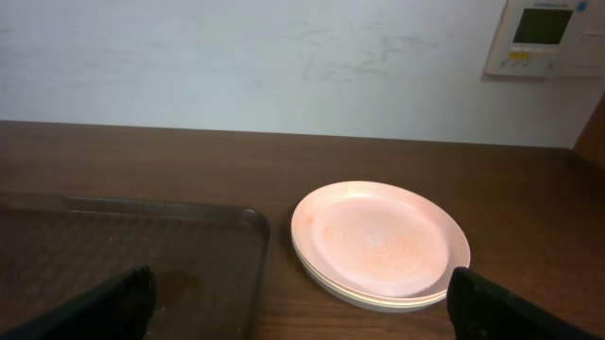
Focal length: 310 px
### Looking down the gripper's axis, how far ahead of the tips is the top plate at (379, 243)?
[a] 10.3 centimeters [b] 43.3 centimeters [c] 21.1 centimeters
c

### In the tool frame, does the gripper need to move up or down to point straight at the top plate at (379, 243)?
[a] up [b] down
b

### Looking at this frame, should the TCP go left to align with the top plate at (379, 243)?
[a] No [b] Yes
a

